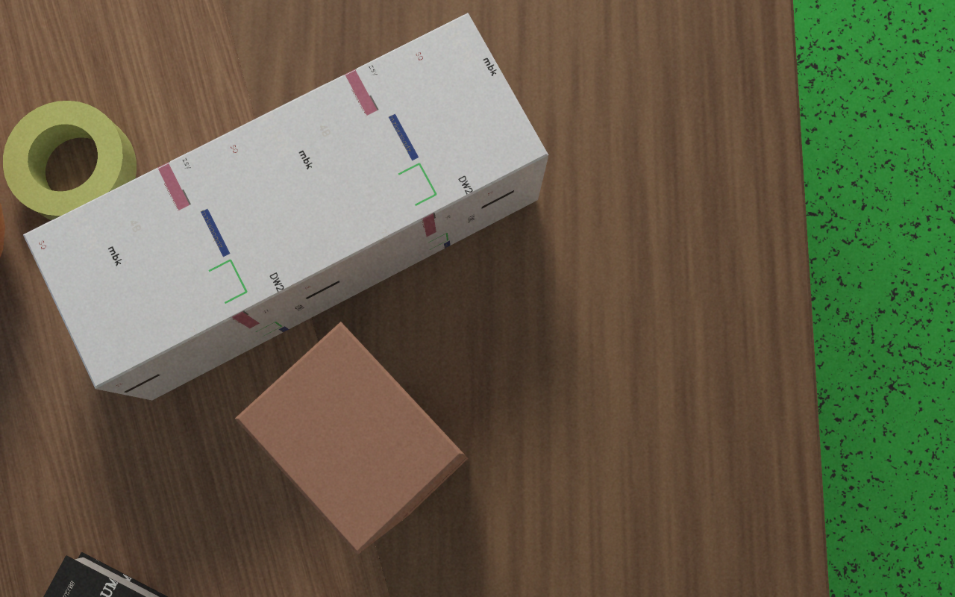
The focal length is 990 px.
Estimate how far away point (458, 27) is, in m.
0.409
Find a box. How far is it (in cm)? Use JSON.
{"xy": [290, 213], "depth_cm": 39.6}
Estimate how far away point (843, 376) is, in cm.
121.6
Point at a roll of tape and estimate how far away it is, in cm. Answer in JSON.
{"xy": [50, 134], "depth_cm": 46.1}
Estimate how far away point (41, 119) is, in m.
0.456
